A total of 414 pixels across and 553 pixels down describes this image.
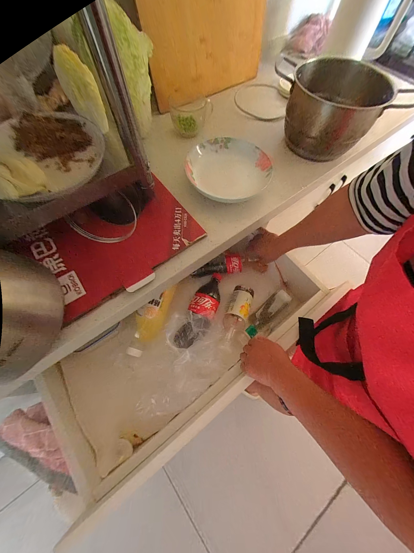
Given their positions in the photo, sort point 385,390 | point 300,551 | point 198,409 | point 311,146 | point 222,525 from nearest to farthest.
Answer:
point 385,390 < point 198,409 < point 311,146 < point 300,551 < point 222,525

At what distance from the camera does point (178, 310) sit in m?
0.596

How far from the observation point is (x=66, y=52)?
0.990 ft

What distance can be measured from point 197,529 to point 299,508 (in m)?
0.424

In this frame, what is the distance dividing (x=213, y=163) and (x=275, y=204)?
0.672ft

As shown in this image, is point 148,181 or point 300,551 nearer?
point 148,181

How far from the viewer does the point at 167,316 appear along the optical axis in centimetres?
58.3

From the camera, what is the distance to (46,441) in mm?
475

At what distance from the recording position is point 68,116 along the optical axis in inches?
14.79

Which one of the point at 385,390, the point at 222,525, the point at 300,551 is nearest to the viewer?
the point at 385,390

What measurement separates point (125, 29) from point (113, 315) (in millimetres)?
559

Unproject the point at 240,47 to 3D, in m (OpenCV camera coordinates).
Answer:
(0.114, -0.780, 0.687)

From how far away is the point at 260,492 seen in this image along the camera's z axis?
34.32 inches

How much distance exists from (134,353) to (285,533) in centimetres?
98.0

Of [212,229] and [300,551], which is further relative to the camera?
[300,551]

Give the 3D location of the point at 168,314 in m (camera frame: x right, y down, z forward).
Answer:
(-0.112, 0.111, 0.584)

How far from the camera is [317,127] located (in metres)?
0.486

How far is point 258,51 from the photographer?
2.552 feet

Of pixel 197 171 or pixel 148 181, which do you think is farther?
pixel 197 171

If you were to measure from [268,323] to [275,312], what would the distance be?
4.1 cm

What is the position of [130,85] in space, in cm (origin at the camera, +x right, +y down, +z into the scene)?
(-16.5, -41.1, 43.5)

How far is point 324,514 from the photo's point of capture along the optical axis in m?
0.783

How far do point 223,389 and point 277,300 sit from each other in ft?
0.964
